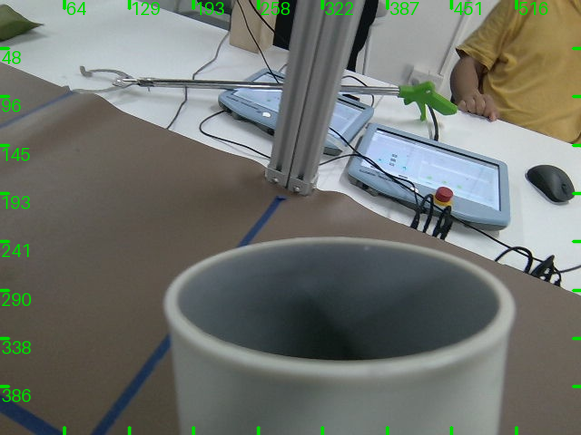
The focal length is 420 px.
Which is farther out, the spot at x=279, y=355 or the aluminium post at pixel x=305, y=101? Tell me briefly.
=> The aluminium post at pixel x=305, y=101, by depth.
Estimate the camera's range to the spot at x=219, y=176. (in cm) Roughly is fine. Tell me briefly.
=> The spot at x=219, y=176 sits about 58 cm away.
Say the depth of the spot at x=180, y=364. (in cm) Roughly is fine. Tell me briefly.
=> I'd estimate 12 cm.
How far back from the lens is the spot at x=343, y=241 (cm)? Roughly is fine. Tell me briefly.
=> Around 17 cm.
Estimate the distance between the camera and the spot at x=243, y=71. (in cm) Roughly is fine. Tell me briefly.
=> Somewhere near 108 cm.
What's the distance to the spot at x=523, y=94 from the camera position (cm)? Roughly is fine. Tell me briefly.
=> I'd estimate 122 cm.
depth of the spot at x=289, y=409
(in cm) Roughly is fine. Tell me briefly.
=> It's about 10 cm away.
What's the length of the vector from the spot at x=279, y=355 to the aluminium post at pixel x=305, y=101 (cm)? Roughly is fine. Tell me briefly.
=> Estimated: 37 cm.
